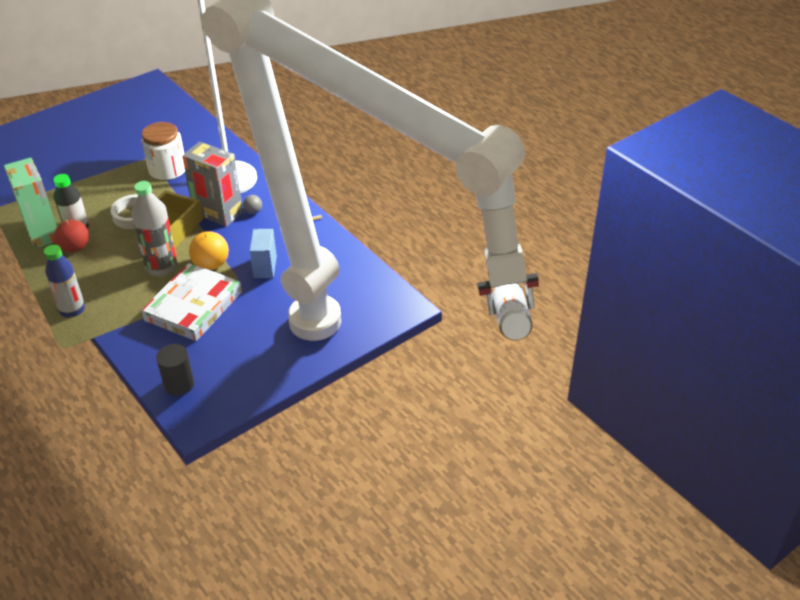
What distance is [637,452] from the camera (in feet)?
8.949

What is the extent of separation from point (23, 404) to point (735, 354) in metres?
2.014

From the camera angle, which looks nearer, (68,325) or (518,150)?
(518,150)

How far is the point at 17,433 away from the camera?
2843 mm

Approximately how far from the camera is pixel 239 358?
6.156ft

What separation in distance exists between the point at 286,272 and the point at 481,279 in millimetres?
1555

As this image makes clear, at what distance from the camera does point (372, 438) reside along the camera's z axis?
2.812 meters

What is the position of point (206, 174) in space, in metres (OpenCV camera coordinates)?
(-0.411, -0.267, 2.087)

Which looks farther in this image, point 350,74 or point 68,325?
point 68,325

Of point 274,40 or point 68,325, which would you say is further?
point 68,325

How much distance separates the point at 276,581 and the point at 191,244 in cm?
95.2

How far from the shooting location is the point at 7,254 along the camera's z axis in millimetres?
3422

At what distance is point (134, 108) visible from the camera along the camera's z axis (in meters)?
2.519

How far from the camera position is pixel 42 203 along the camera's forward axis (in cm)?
206.1

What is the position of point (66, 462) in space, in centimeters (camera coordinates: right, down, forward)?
(-93.9, 45.7, 276.5)

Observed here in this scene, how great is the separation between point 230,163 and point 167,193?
18.1 cm

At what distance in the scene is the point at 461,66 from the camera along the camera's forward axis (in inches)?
169.31
